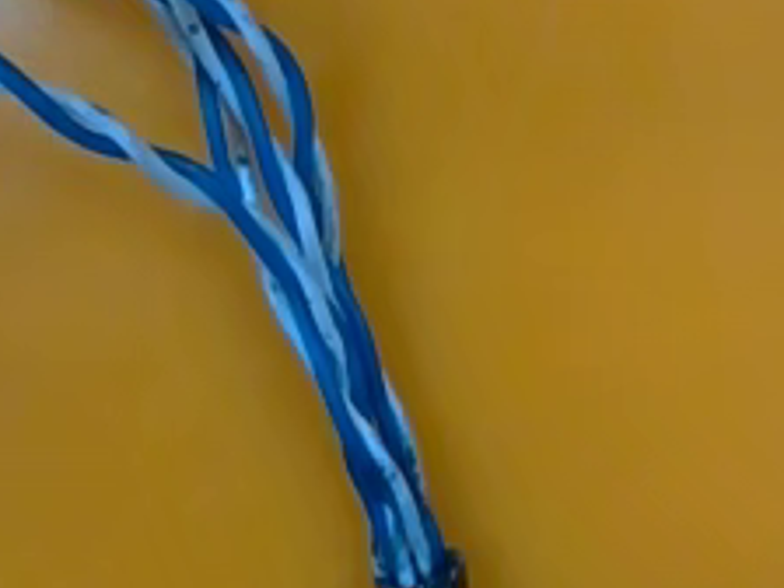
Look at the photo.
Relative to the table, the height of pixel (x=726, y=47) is 0.0 centimetres.
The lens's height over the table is 9.1 centimetres.
